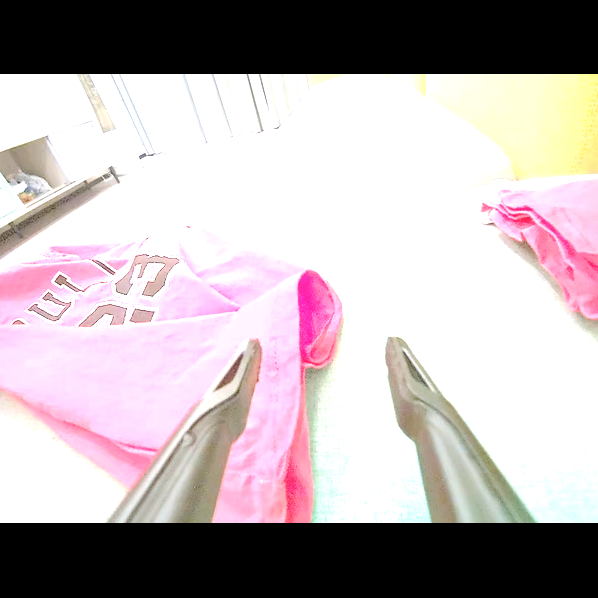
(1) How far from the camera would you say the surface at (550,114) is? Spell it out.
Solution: Four hundred fifty-three millimetres
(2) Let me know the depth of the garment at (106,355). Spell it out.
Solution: One hundred ninety-five millimetres
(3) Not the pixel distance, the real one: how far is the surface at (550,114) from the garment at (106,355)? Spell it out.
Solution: Six hundred fifty millimetres
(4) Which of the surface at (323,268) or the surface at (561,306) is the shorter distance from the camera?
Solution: The surface at (561,306)
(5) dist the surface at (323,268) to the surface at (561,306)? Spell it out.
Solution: One hundred fifty-seven millimetres
